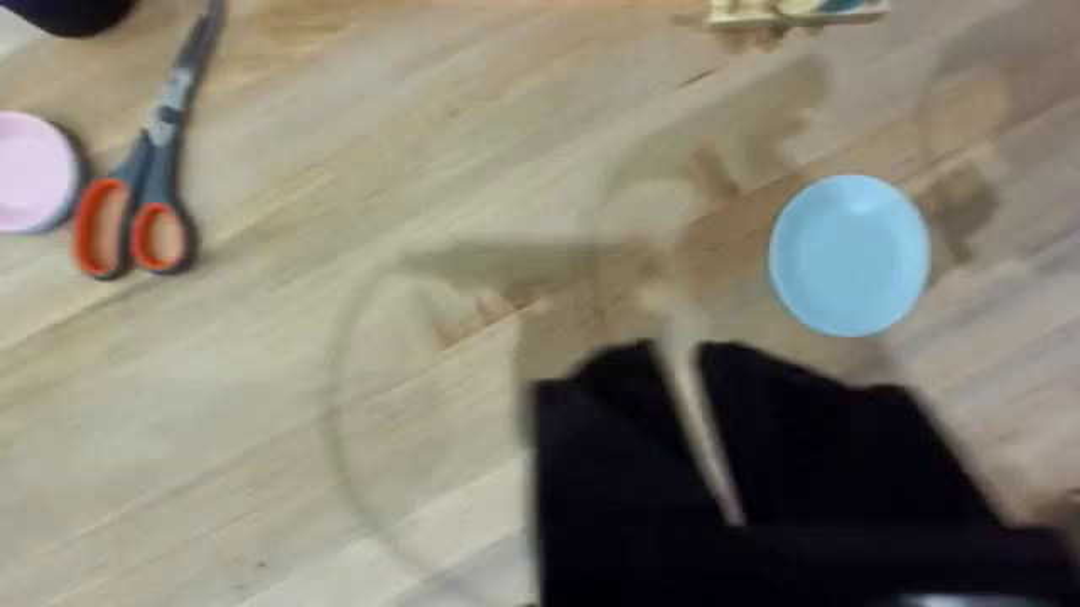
What depth does the camera see the pink dish at?
[a] 19.7 cm [b] 41.3 cm [c] 9.4 cm [d] 4.5 cm
b
How far is the blue plate from where the picture was taken?
[a] 43.8 cm [b] 23.3 cm
a
To grasp the blue plate, what opening width is needed?
[a] 6.0 cm [b] 11.7 cm
b
The pink dish at (34, 172) is how far from the blue plate at (851, 253)?
[a] 30.8 cm [b] 56.5 cm
b
